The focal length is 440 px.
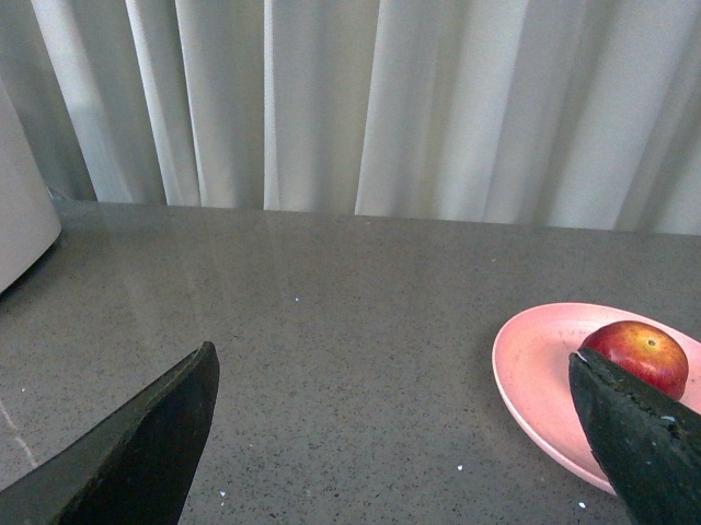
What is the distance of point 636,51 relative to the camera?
56.4 centimetres

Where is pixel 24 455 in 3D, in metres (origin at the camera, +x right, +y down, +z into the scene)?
(-0.262, 0.151, 0.350)

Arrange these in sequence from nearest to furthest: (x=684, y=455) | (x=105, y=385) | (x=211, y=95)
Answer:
(x=684, y=455), (x=105, y=385), (x=211, y=95)

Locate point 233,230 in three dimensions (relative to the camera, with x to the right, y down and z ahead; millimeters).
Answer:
(-186, -62, 700)

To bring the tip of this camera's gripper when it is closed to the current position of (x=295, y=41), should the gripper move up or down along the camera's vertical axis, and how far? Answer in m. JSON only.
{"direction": "up", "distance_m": 0.328}

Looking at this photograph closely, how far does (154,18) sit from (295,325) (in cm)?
46.4

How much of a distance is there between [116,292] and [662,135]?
2.558ft

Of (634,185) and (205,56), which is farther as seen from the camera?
(634,185)

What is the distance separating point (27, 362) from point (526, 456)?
48.1 cm

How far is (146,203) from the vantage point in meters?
0.80

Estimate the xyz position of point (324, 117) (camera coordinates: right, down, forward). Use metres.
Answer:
(-0.038, -0.230, 0.663)

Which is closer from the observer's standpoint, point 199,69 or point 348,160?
point 199,69

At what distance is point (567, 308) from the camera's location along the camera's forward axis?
0.48m

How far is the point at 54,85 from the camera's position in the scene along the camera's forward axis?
696 mm

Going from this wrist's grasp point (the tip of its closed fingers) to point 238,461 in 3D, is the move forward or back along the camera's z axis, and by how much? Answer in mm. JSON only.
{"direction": "forward", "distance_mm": 242}

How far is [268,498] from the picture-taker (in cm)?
31.7

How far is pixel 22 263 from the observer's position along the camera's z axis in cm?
55.2

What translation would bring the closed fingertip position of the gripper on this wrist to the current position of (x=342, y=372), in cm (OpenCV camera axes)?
(-1.6, 8.0, 32.5)

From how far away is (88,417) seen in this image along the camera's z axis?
1.253 ft

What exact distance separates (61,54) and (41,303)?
37.2cm

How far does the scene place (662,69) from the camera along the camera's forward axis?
0.56 meters

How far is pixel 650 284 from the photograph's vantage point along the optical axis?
55.9 cm

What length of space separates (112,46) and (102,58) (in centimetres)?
2.3

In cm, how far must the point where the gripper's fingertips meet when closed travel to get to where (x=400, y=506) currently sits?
26.0

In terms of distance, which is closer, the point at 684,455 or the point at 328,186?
the point at 684,455

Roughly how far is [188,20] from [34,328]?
43.1 cm

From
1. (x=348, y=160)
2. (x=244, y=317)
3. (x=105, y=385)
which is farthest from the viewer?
(x=348, y=160)
